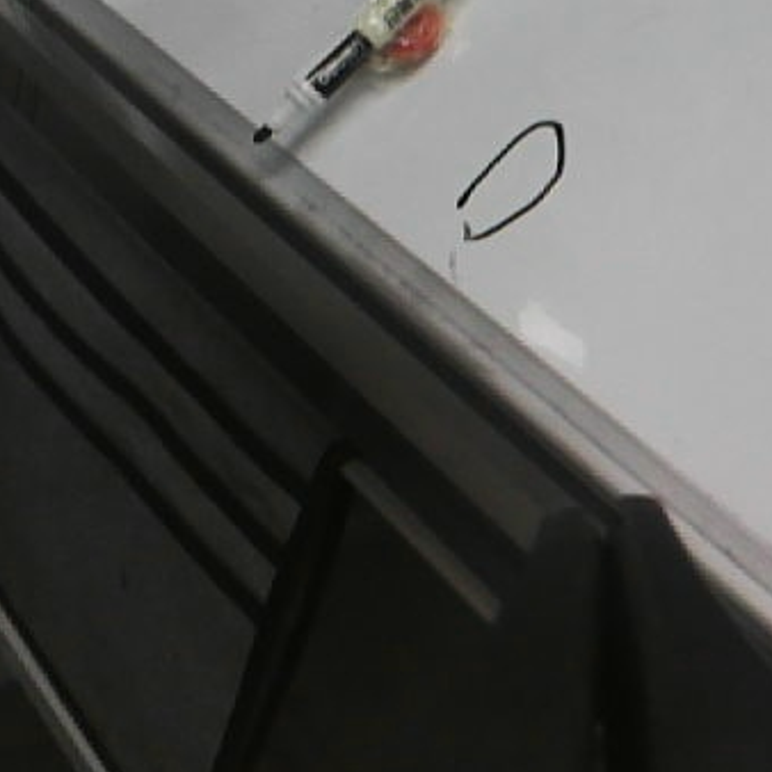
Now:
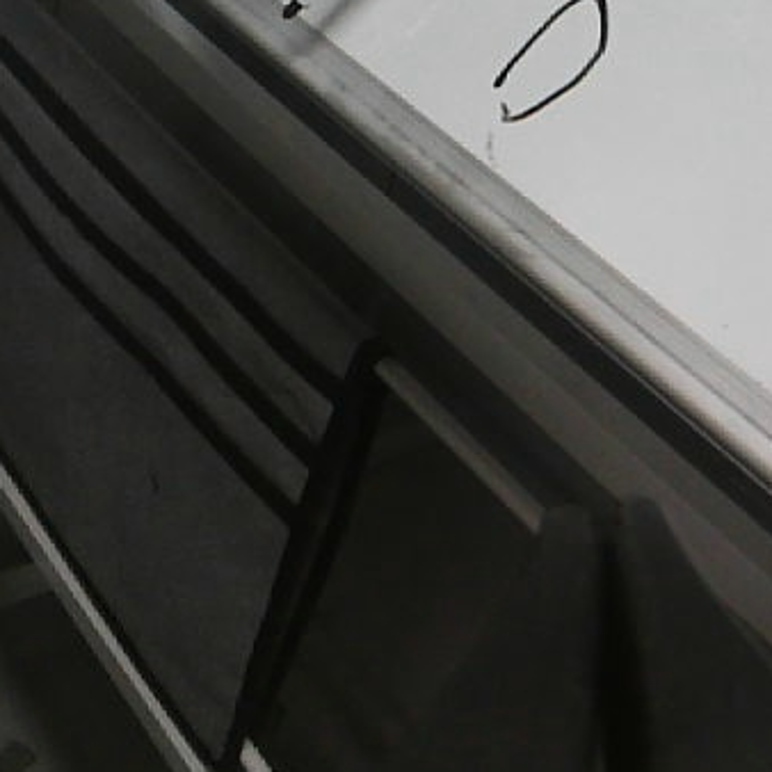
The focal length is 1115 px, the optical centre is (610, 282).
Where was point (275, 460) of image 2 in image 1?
[244, 558]
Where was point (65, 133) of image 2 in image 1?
[40, 236]
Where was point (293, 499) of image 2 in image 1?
[260, 598]
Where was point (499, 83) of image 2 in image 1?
[461, 203]
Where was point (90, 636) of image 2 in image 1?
[56, 732]
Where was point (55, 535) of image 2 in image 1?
[23, 630]
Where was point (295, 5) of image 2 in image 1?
[267, 131]
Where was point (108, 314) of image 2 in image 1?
[80, 412]
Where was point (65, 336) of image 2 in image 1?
[36, 433]
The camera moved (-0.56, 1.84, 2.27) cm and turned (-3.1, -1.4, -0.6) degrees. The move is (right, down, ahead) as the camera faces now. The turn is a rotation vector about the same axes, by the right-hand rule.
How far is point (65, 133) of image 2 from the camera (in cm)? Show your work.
In image 1: (40, 236)
Lens distortion: small
Without the rotation = (40, 236) rotated by (3.1, 1.4, 0.6) degrees = (73, 171)
Parallax in y = 171 - 133 = 38 px
Pixels from centre = 171 - 282 = -111 px
Depth = (focal length × move down - pixels from centre × move ahead) / parallax = (1115 × 1.84 - (-111) × 2.27) / 38 = (2051.6 - (-251.97)) / 38 = 2303.57 / 38 = 60.6 cm
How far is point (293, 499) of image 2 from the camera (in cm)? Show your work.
In image 1: (260, 598)
Lens distortion: small
Without the rotation = (260, 598) rotated by (3.1, 1.4, 0.6) degrees = (291, 528)
Parallax in y = 528 - 499 = 29 px
Pixels from centre = 528 - 282 = 246 px
Depth = (focal length × move down - pixels from centre × move ahead) / parallax = (1115 × 1.84 - 246 × 2.27) / 29 = (2051.6 - 558.42) / 29 = 1493.18 / 29 = 51.5 cm
